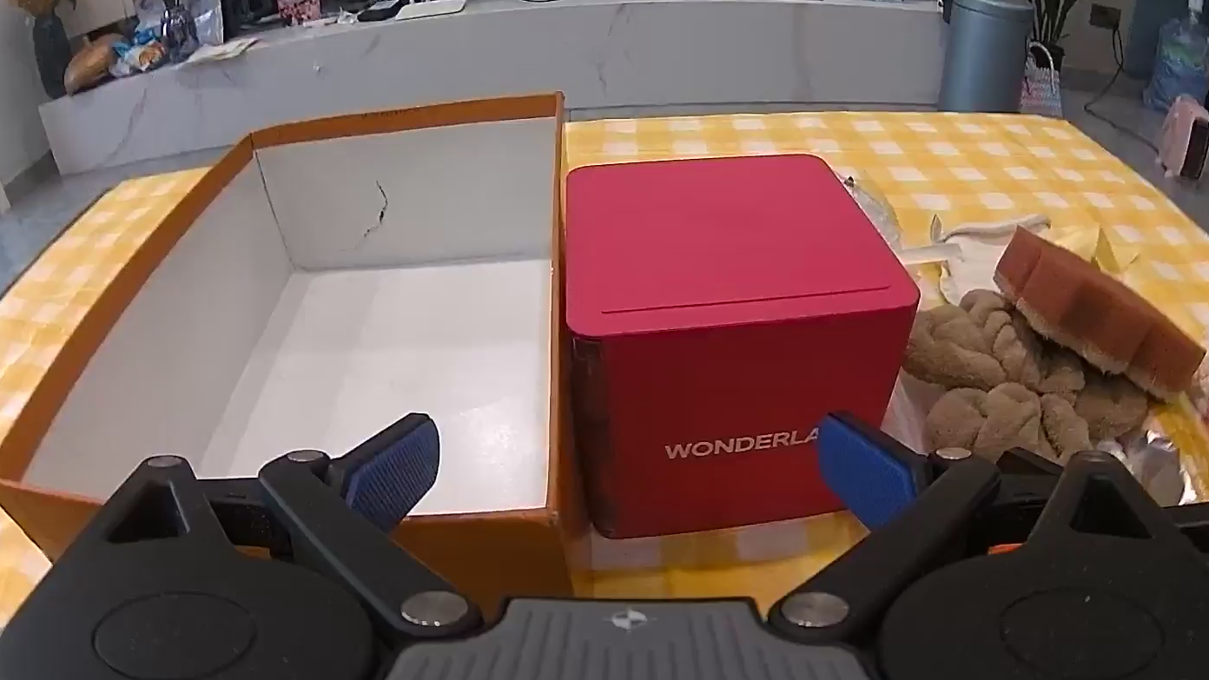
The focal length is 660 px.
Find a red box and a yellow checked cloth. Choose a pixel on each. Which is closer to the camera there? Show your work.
Red box: at (737, 302), depth ≈ 20.4 cm
Yellow checked cloth: at (964, 169), depth ≈ 51.7 cm
Comparison: 20.4 < 51.7
Closer: red box
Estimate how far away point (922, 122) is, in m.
0.606
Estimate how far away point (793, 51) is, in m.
1.661
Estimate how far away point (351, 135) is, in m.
0.367
